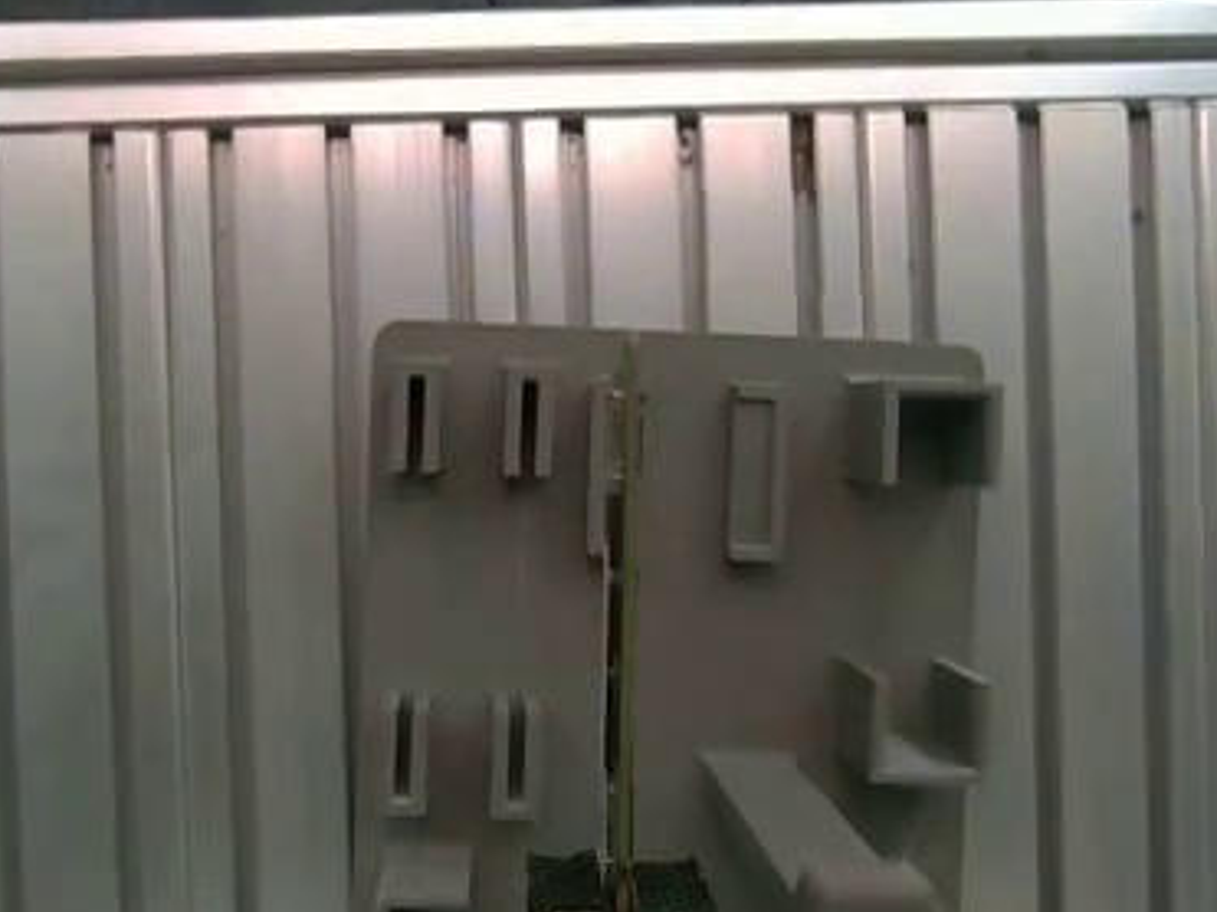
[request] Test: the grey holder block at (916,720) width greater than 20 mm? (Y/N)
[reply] Y
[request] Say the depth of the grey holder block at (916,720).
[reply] 0.434 m.
